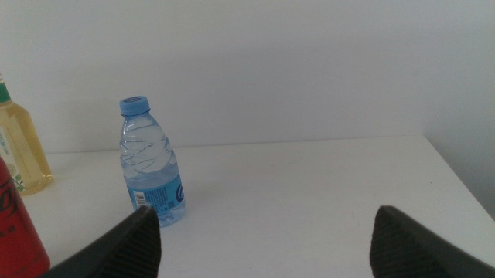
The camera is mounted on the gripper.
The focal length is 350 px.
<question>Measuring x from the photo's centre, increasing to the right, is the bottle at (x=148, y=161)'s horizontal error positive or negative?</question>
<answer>Negative.</answer>
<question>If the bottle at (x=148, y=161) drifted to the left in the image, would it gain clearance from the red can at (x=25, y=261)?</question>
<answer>No.</answer>
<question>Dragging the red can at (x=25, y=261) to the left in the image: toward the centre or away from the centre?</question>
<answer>Away from the centre.</answer>
